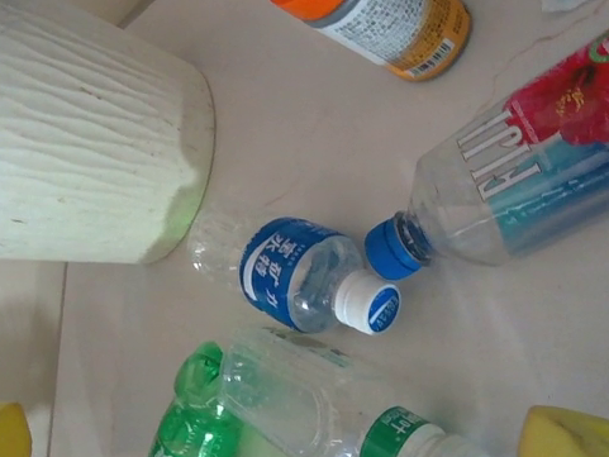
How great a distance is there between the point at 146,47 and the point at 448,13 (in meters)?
0.28

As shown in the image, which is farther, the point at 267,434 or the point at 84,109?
the point at 84,109

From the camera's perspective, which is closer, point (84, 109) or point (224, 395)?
point (224, 395)

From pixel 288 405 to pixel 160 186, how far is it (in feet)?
0.78

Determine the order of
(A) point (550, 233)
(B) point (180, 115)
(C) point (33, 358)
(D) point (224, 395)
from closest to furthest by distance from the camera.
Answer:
(A) point (550, 233) < (D) point (224, 395) < (B) point (180, 115) < (C) point (33, 358)

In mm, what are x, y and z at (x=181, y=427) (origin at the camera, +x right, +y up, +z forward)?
(-85, -138, 334)

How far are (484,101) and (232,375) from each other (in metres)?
0.21

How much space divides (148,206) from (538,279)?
0.31 m

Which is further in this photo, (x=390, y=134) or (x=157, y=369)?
(x=157, y=369)

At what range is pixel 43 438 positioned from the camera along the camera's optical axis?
2.295 feet

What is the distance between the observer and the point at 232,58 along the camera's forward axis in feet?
1.50

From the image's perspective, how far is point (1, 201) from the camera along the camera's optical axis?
1.124 ft

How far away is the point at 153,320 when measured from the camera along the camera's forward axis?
0.50m

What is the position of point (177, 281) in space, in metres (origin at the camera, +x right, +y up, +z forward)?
(-0.122, -0.051, 0.471)

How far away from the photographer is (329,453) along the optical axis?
242 mm

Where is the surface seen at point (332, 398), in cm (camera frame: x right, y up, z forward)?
(1.4, -8.6, 25.1)

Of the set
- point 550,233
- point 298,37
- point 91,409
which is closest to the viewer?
point 550,233

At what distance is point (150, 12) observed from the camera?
24.02 inches

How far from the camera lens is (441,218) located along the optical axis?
8.64 inches

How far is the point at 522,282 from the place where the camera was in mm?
244

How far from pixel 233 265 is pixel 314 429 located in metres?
0.11

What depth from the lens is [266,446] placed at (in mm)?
350

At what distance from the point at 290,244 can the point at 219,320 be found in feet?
0.54
